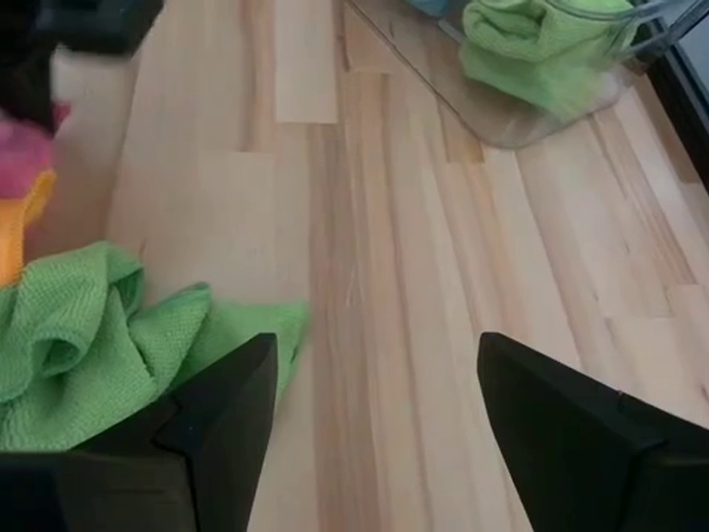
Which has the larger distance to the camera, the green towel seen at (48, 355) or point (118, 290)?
point (118, 290)

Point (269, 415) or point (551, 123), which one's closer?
point (269, 415)

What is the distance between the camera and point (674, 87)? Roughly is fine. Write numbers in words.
thirty-six centimetres

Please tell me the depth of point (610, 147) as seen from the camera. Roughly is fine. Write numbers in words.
thirty-four centimetres

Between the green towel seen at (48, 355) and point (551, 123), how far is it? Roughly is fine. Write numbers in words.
thirty-four centimetres

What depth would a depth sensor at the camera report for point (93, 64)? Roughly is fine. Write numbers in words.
thirty-two centimetres

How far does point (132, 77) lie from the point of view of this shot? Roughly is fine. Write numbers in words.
thirty-two centimetres

